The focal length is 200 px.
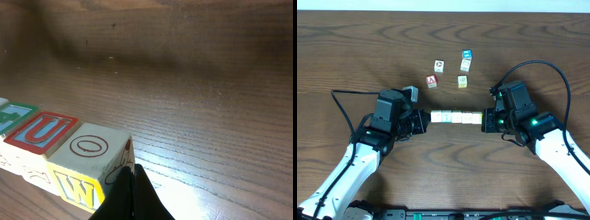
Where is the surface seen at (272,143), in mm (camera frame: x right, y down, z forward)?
(104, 28, 175)

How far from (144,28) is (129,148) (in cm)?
14.5

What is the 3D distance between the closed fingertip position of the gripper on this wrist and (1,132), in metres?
0.070

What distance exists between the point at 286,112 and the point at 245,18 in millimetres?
86

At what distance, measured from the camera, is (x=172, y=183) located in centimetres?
20.2

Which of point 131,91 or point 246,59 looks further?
point 131,91

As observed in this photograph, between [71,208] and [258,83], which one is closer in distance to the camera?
[258,83]

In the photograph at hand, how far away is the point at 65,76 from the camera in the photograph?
9.22 inches

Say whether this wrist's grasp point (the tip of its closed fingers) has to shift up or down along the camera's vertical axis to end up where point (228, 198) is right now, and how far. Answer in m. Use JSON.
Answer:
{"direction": "down", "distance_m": 0.046}

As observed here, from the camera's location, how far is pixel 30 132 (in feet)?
0.327

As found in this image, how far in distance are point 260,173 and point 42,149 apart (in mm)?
175

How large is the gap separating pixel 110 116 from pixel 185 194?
0.110 meters

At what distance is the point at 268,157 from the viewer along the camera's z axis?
17.7cm

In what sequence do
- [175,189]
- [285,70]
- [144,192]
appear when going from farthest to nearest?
[175,189]
[285,70]
[144,192]

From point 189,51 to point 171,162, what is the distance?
109 millimetres

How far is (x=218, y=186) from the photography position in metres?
0.190

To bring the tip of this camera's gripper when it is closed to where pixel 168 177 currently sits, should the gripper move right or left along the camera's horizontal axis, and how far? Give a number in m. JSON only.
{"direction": "right", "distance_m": 0.031}

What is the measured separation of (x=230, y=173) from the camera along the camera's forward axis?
0.611 ft

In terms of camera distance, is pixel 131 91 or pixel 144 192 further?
pixel 131 91

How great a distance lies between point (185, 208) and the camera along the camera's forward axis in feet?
0.656

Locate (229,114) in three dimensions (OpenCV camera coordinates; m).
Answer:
(0.073, 0.004, 0.184)

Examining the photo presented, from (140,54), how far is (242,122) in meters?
0.115

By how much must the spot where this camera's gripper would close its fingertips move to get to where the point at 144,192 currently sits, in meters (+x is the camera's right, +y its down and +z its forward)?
(0.009, -0.006, -0.027)

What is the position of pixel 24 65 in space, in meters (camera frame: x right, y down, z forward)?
(-0.167, -0.061, 0.254)

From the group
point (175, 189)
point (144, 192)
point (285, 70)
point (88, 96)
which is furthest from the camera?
point (88, 96)

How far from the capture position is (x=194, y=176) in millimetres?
196

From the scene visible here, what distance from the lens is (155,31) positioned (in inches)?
7.87
